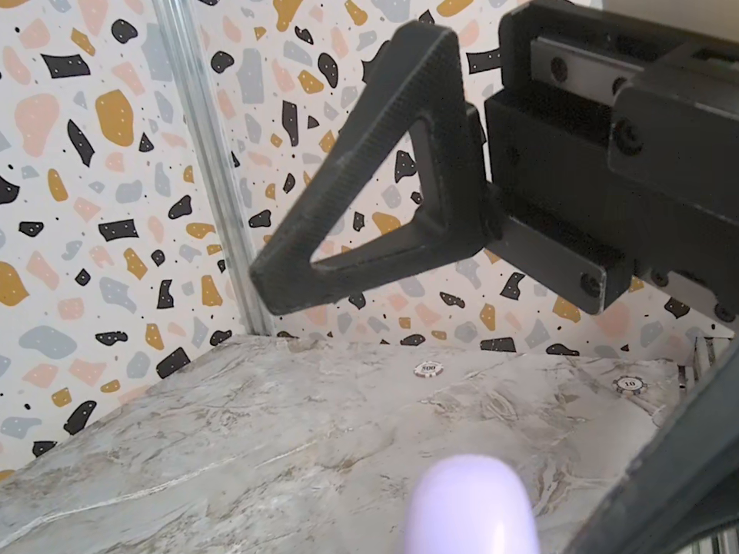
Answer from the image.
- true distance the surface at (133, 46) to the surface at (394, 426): 60.9 cm.
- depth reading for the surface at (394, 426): 58.0 cm.
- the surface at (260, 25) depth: 83.7 cm.
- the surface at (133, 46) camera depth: 83.1 cm.
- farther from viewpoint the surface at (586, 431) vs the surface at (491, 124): The surface at (586, 431).
